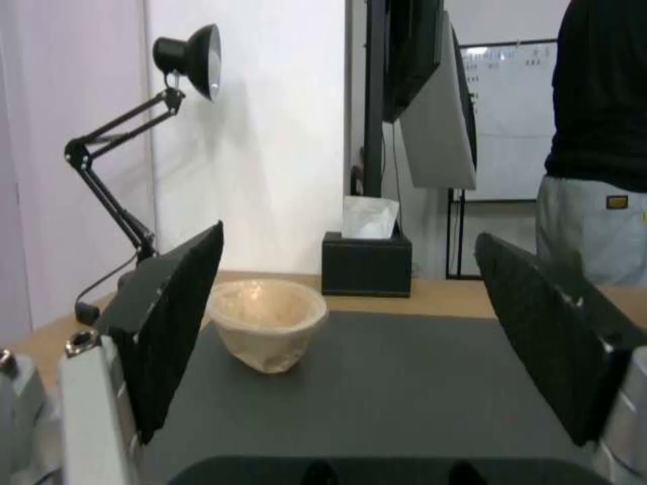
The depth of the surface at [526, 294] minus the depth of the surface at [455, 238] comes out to -2.687 metres.
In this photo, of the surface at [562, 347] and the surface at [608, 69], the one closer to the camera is the surface at [562, 347].
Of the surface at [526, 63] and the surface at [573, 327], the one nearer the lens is the surface at [573, 327].
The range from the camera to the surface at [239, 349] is 0.448 metres.
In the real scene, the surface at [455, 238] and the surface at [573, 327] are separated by 2.907 metres, point to point.
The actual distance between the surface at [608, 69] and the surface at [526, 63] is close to 1.758 metres.
